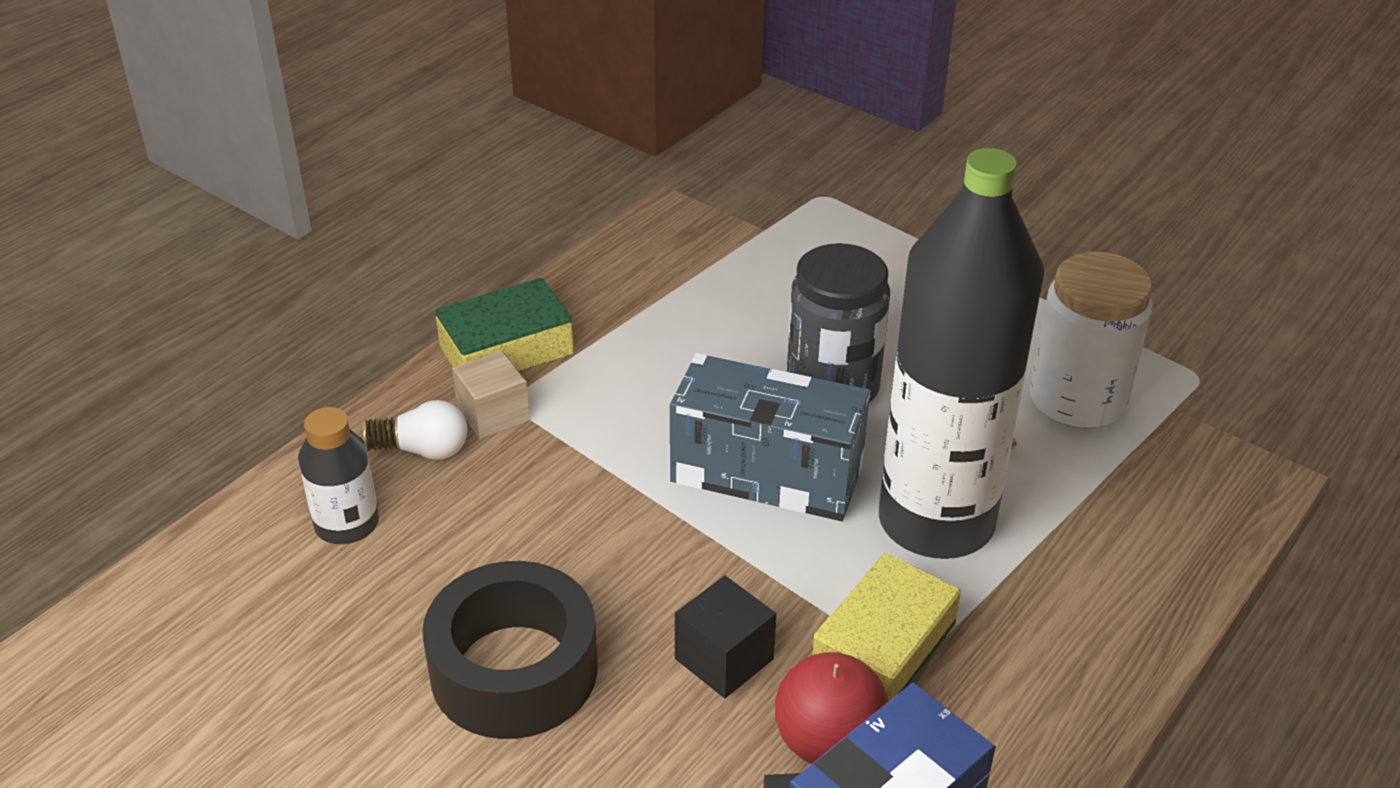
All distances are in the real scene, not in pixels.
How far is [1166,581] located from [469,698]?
50.2cm

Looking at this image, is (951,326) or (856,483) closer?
(951,326)

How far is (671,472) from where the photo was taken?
1.170 m

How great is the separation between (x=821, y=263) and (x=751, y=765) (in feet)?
1.317

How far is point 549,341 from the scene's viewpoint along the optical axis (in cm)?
127.0

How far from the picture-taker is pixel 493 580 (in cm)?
103.7

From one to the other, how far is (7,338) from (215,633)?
1684 millimetres

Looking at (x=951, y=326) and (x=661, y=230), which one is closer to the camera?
(x=951, y=326)

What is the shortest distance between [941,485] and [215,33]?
1881mm

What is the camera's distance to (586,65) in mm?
2933

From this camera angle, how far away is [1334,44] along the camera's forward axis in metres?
3.311

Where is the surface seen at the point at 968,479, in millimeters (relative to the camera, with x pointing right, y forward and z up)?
(186, 1068, -59)

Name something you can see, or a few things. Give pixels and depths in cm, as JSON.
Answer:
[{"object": "bulb", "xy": [420, 431], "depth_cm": 116.6}]

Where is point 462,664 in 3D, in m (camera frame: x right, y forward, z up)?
(-0.152, 0.982, -0.173)

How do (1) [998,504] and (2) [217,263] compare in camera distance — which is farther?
(2) [217,263]

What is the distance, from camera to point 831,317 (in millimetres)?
1170

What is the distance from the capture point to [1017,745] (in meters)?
0.996

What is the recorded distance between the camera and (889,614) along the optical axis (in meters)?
1.033
